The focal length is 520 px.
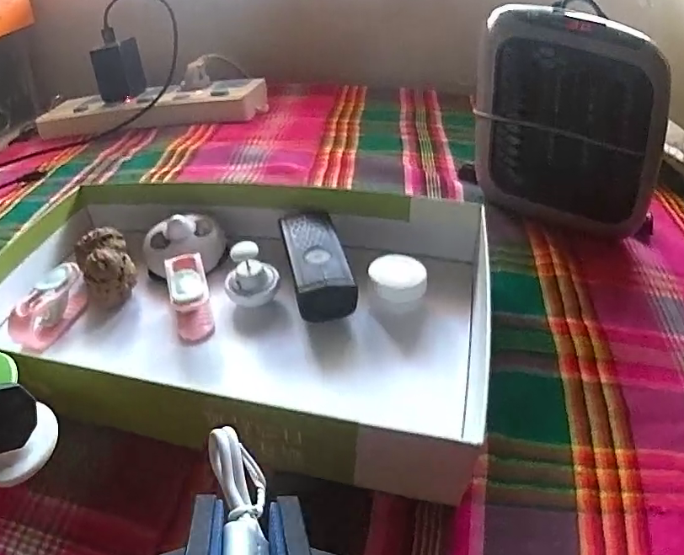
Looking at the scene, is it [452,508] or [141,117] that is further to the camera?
[141,117]

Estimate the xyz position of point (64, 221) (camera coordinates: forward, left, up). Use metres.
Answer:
(0.283, 0.165, 0.040)

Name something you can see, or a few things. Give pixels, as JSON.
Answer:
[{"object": "USB cable", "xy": [244, 541]}]

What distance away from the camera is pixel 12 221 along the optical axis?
341mm

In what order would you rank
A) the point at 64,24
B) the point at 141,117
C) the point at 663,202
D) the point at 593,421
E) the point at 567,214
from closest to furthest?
the point at 593,421
the point at 567,214
the point at 663,202
the point at 141,117
the point at 64,24

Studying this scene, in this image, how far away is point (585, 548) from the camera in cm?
14.6

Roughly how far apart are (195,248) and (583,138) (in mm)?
223

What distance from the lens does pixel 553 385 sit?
206 mm

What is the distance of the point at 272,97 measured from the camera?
0.547 metres

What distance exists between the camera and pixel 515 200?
0.312 m

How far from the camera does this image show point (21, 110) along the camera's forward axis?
59.8cm

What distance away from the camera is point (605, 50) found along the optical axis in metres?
0.241

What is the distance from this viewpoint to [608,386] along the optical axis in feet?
0.675

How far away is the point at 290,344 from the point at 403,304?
5.8 cm

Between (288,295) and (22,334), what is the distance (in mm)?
130

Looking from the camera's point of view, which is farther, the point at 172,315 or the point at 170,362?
the point at 172,315

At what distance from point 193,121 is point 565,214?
349 mm

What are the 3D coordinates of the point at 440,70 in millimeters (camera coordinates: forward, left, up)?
(571, -122, 245)
